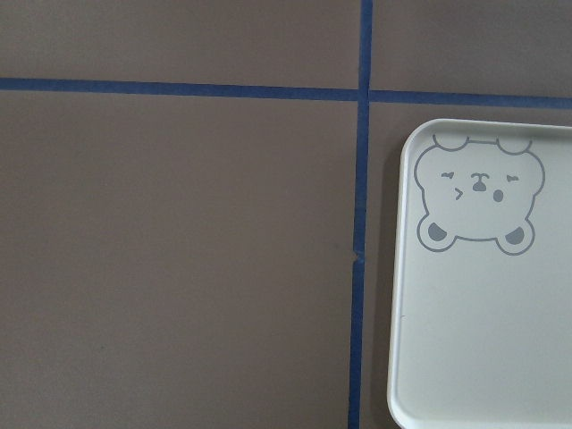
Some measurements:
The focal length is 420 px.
[request] Does the spot at column 290, row 97 lie beyond 0.6 m of the camera?
A. Yes
B. No
[reply] B. No
[request] i need the depth for the spot at column 453, row 358
A. 1.04 m
B. 0.73 m
C. 0.36 m
D. 0.51 m
[reply] C. 0.36 m
[request] If I'm looking through this camera, how far away is the spot at column 439, row 213?
A. 0.13 m
B. 0.57 m
C. 0.35 m
D. 0.22 m
[reply] C. 0.35 m
